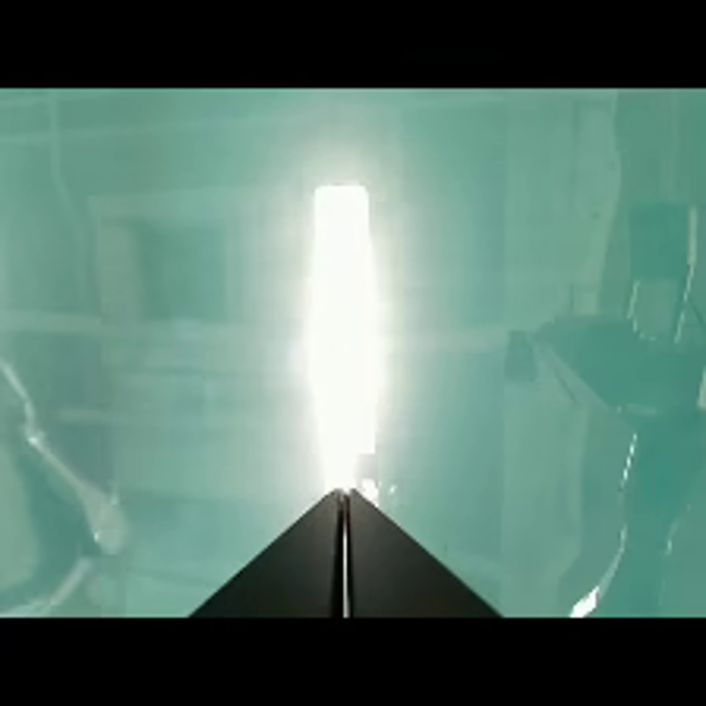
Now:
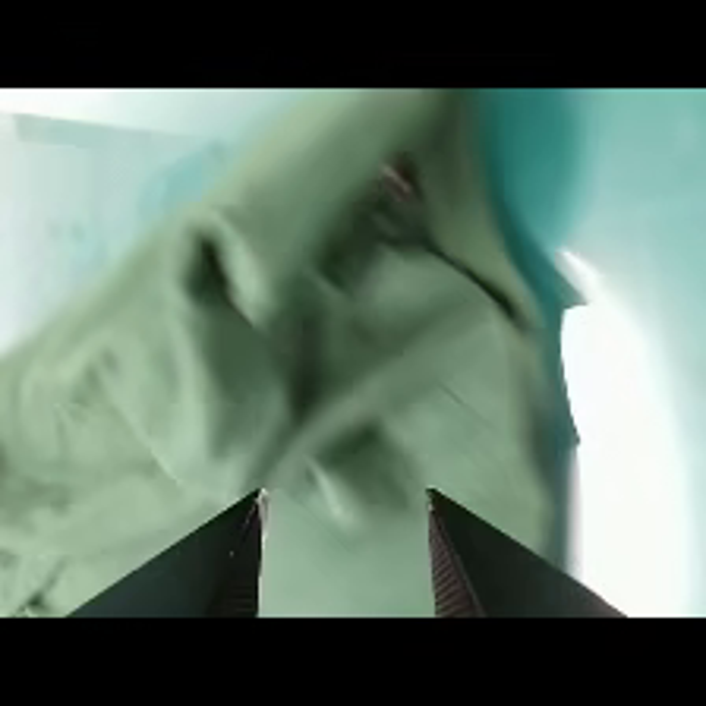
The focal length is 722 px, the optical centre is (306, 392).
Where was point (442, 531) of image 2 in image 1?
on the gripper
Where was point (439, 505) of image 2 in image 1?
on the gripper
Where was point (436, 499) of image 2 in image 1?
on the gripper
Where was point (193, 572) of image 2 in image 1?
on the gripper
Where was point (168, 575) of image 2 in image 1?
on the gripper
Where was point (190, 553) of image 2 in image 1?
on the gripper
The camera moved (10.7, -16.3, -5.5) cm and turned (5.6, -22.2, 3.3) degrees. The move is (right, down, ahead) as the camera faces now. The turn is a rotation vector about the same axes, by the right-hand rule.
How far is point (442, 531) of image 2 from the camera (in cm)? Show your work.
In image 1: it moves with the camera, so can't triangulate
Estimated depth ~ 14.3 cm
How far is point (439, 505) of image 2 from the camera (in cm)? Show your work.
In image 1: it moves with the camera, so can't triangulate
Estimated depth ~ 15.2 cm
